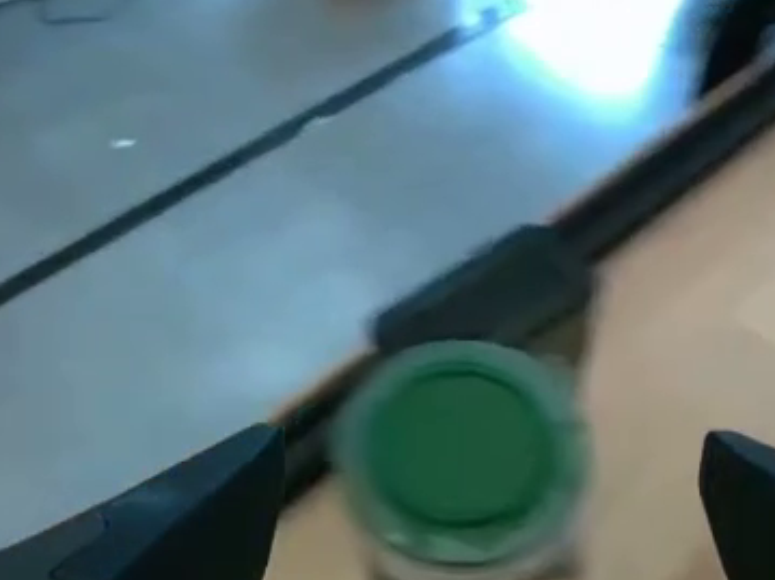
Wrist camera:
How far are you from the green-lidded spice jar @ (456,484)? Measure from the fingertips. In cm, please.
1.3 centimeters
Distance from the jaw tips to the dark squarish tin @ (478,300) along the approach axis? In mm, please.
73 millimeters
